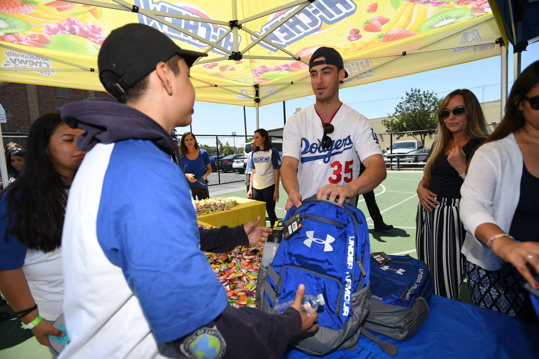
- the black baseball cap seen at column 136, row 55 depth estimate: 0.711 m.
- depth reading for the spot at pixel column 24, row 222: 1.032 m.
- the spot at pixel column 152, row 41 depth value: 0.721 m.
- line length the black baseball cap seen at column 136, row 55 to the spot at pixel column 82, row 215: 0.375 m.
